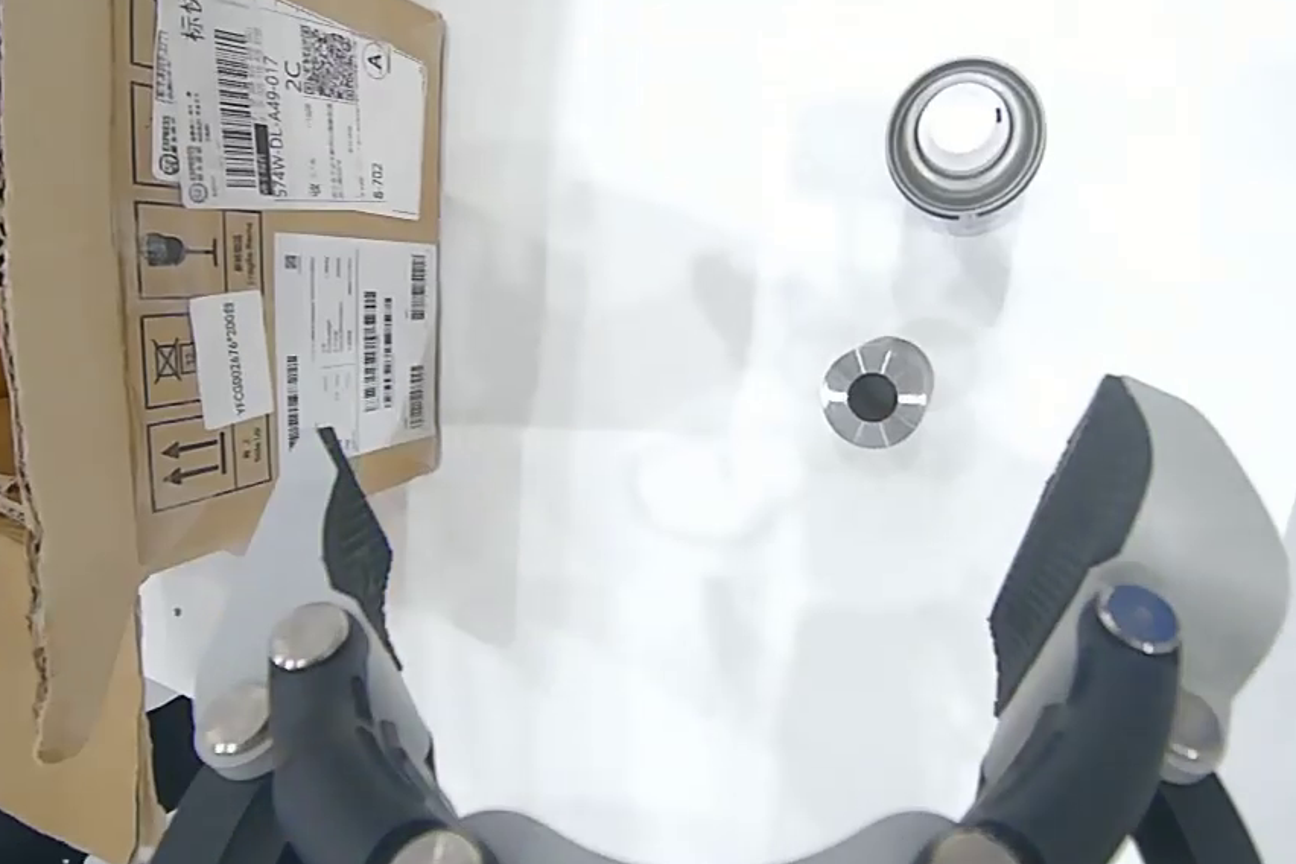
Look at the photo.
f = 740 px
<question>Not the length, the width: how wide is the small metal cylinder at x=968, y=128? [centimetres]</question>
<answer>4.4 cm</answer>
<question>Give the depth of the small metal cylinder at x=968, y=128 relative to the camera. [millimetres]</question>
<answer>191 mm</answer>
